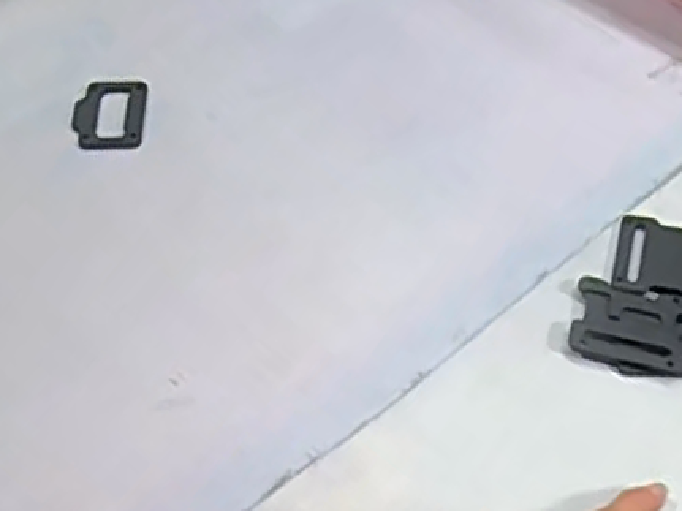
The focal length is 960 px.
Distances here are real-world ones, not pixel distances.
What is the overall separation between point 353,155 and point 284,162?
3.8cm

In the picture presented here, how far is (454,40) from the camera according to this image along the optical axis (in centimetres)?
60.0

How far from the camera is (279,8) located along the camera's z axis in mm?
625

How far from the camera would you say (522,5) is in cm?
62.6

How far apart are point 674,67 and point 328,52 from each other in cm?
21.0

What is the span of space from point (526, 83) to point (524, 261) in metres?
0.14

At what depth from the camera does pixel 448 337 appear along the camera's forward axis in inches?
17.47

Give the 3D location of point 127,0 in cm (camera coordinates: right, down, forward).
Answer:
(-13.5, -16.0, 61.4)

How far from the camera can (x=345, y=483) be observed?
394 mm

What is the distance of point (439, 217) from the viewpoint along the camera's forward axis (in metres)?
0.49

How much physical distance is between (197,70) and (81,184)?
0.10 m

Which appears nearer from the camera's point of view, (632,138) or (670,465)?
(670,465)

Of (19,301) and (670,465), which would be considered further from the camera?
(19,301)

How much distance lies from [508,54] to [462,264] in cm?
17.9

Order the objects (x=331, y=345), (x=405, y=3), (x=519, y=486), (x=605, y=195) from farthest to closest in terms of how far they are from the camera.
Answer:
(x=405, y=3)
(x=605, y=195)
(x=331, y=345)
(x=519, y=486)

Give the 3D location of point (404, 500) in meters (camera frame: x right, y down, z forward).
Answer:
(0.026, 0.100, 0.388)

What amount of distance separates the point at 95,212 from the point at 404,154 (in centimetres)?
16.8

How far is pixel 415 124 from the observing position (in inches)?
21.41

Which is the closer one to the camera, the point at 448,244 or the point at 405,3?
the point at 448,244

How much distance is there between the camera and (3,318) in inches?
17.98

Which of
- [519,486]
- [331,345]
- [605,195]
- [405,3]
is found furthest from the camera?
[405,3]

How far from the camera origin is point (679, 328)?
1.450ft

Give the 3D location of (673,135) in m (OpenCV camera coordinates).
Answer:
(0.187, -0.067, 0.538)
